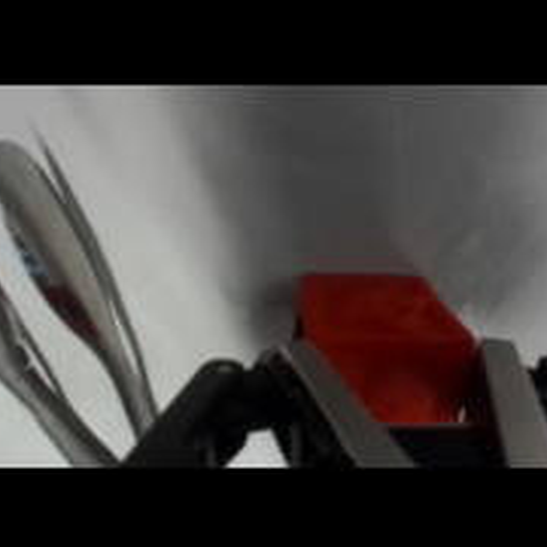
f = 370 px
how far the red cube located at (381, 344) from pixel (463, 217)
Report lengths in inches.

2.6 in

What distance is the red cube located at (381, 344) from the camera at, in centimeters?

10.9 cm

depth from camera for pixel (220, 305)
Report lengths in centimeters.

16.1 cm

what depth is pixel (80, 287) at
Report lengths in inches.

6.0 in

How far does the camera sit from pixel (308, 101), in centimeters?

12.9 cm

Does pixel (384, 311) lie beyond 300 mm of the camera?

no

